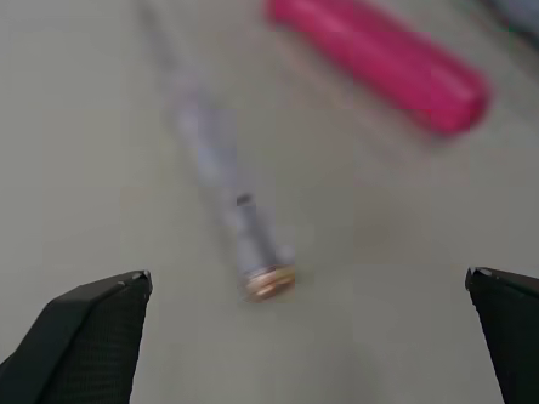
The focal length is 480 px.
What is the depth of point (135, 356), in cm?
9.6
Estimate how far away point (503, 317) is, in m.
0.09
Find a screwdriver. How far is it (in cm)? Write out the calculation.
Pixel: (414, 74)
Opposite edges: (332, 61), (371, 4)
Size in pixels = sqrt((371 - 332)^2 + (61 - 4)^2) = 69 px
True size: about 2.5 cm
Depth = focal length * true size / size in pixels = 480 * 2.5 / 69 = 17.4 cm
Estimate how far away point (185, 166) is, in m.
0.15
